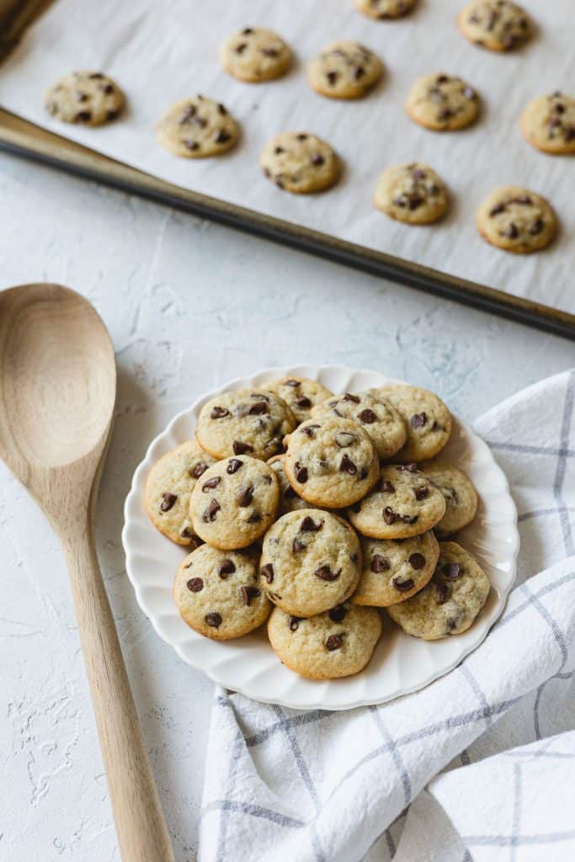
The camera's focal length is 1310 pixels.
- Let me know the depth of the mini chocolate chip cookie @ column 326, row 641.
1: 1.24 metres
2: 0.27 metres
3: 0.58 metres
4: 2.68 metres
- 3
- please estimate depth for the cookie pile
1: 0.27 metres
2: 0.58 metres
- 2
- what is distance between the mini chocolate chip cookie @ column 326, row 641 and the white scalloped plate @ column 394, row 645
1: 0.08 metres
2: 0.04 metres
- 2
- What's the depth of the white scalloped plate in this frame?
1: 0.18 metres
2: 0.32 metres
3: 1.08 metres
4: 0.59 metres
- 4
- How far from the camera would you say pixel column 257, row 443 is?
1: 0.61 metres
2: 1.21 metres
- 1
- What's the 3D distance pixel column 393, row 651 to the cookie pile @ column 318, row 523?
1: 0.03 metres
2: 0.07 metres
3: 0.14 metres
- 2
- what is distance of pixel column 68, row 517 to the camera
1: 0.64 metres
2: 0.42 metres
- 1
